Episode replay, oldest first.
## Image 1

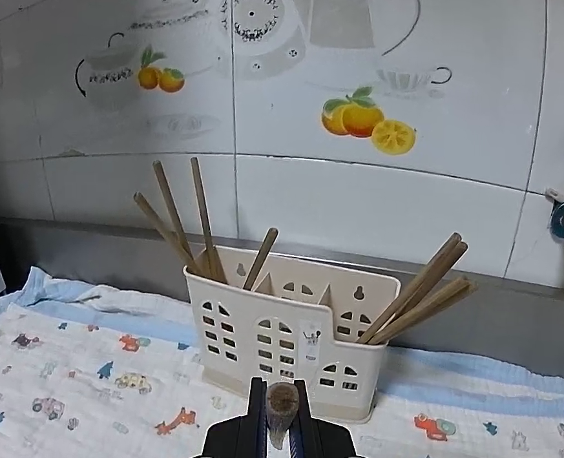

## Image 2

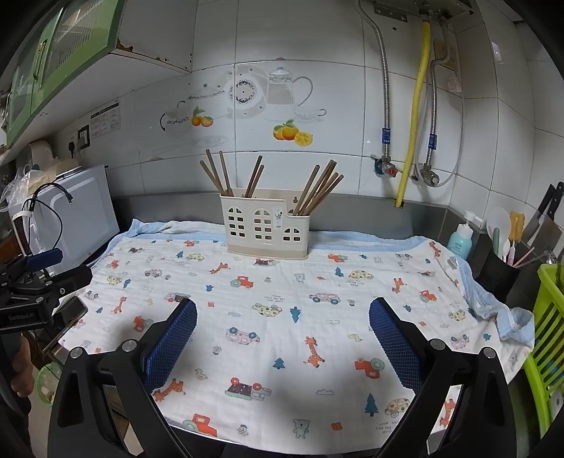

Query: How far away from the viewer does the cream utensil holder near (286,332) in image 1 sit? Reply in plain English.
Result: 34.0 cm or so.
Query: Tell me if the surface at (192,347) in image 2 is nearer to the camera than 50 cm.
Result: yes
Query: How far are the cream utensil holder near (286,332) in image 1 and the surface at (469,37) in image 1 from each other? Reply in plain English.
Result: Roughly 34.4 cm in a straight line.
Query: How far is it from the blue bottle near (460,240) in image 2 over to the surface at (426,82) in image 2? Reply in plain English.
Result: Straight line: 43.5 cm.
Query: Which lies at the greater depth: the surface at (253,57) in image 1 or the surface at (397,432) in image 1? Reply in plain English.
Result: The surface at (253,57) in image 1 is the more distant one.
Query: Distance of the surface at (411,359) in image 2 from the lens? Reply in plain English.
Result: About 6.3 cm from the camera.
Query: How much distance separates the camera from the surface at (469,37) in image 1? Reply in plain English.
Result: 33.6 cm, roughly.
